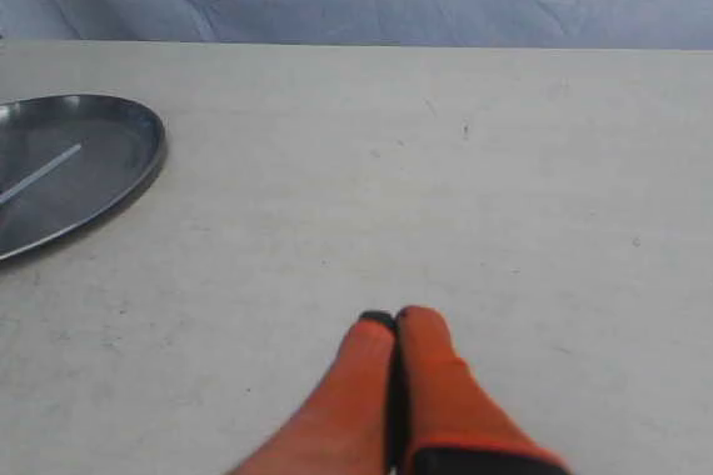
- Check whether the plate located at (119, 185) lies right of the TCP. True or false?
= false
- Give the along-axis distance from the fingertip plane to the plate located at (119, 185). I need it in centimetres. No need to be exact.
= 36
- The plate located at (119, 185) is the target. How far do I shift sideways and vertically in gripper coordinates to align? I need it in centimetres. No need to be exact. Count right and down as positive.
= [-21, 9]
